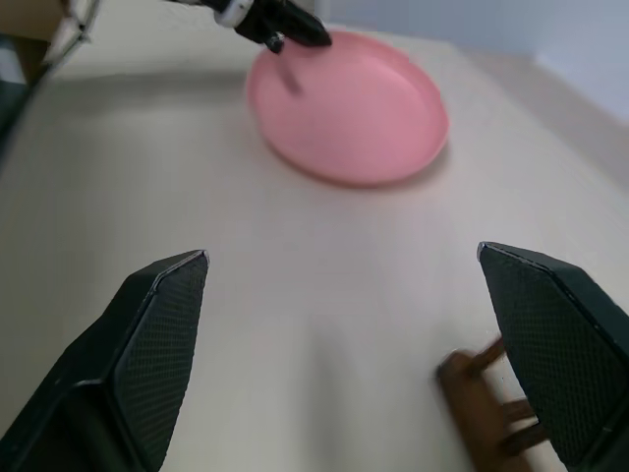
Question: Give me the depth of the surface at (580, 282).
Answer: 70mm.

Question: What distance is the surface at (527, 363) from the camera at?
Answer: 80mm.

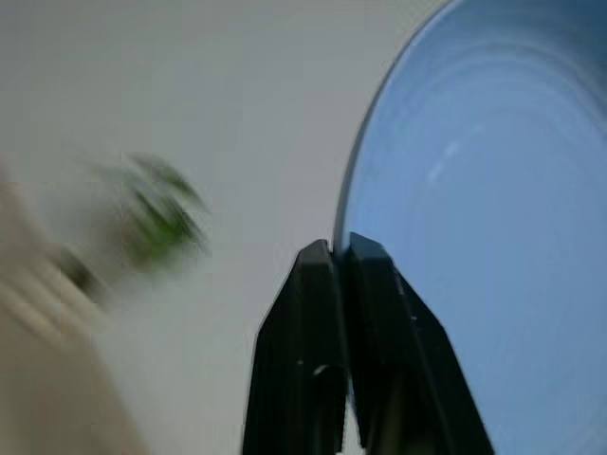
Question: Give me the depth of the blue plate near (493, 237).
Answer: 132mm.

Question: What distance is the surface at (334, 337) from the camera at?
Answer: 64mm.

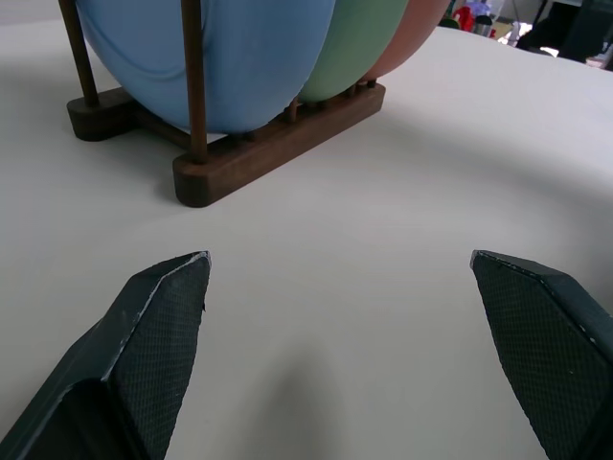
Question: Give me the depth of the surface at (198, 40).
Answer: 163mm.

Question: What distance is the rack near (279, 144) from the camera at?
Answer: 237mm.

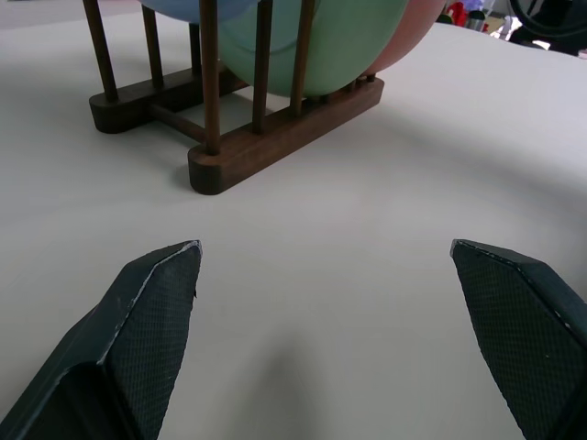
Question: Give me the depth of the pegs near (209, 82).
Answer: 183mm.

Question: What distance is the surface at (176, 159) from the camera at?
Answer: 234mm.

